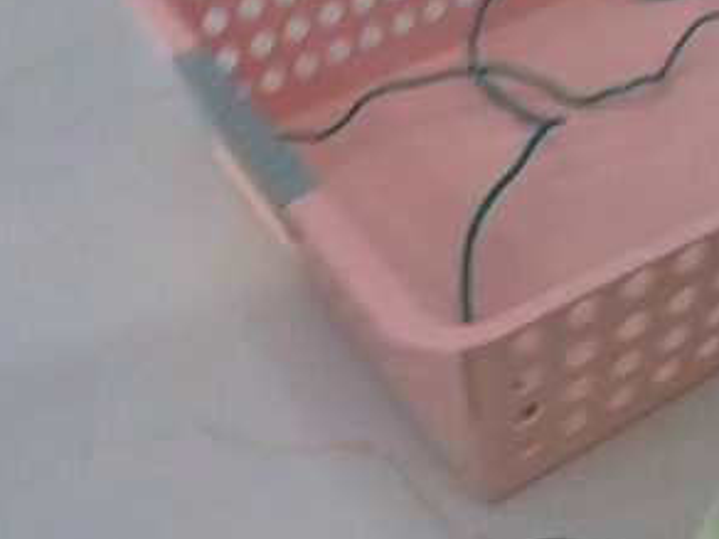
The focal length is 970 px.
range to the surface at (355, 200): 35.0 cm
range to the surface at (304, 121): 38.5 cm
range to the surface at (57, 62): 45.9 cm
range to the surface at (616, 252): 31.5 cm
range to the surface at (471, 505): 26.2 cm
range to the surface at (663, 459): 26.1 cm
